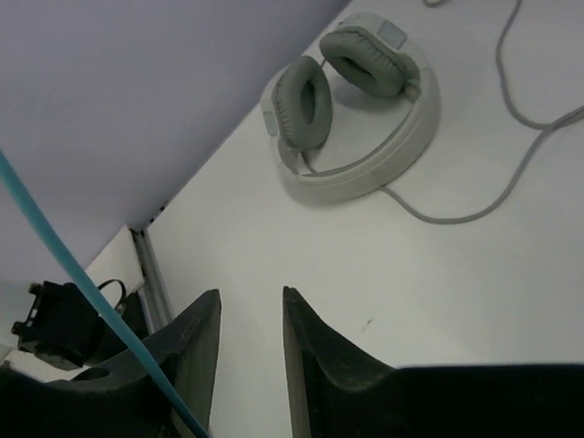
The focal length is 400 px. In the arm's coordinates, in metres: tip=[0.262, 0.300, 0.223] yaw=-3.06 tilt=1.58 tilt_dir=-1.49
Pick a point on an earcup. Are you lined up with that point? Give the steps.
Earcup: at (302, 91)
Spot straight below the gripper: (434, 425)
Error right in the picture ~ -0.027 m
Error up in the picture ~ 0.353 m
Picture right, in the arm's axes = (cos(yaw), sin(yaw)) = (cos(-3.06), sin(-3.06)) = (-0.997, -0.082)
Picture up, in the arm's axes = (-sin(yaw), cos(yaw)) = (0.082, -0.997)
Move = error right * picture right + error up * picture up = -0.027 * (-0.997, -0.082) + 0.353 * (0.082, -0.997) = (0.056, -0.350) m
New position = tip + move = (0.262, 0.300) + (0.056, -0.350) = (0.318, -0.050) m
Distance to move = sqrt(0.056**2 + (-0.350)**2) = 0.354 m
Lined up (within 0.02 m)? 0.354 >= 0.02, so no
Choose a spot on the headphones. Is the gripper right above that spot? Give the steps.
Headphones: at (367, 50)
Spot straight below the gripper: (434, 425)
Error right in the picture ~ 0.058 m, after correcting for the viewing angle (in raw pixels, the point is left of the landing spot)
Error up in the picture ~ 0.317 m
Picture right, in the arm's axes = (cos(yaw), sin(yaw)) = (cos(-3.06), sin(-3.06)) = (-0.997, -0.082)
Picture up, in the arm's axes = (-sin(yaw), cos(yaw)) = (0.082, -0.997)
Move = error right * picture right + error up * picture up = 0.058 * (-0.997, -0.082) + 0.317 * (0.082, -0.997) = (-0.032, -0.321) m
New position = tip + move = (0.262, 0.300) + (-0.032, -0.321) = (0.230, -0.021) m
Distance to move = sqrt((-0.032)**2 + (-0.321)**2) = 0.323 m
Lined up (within 0.02 m)? 0.323 >= 0.02, so no
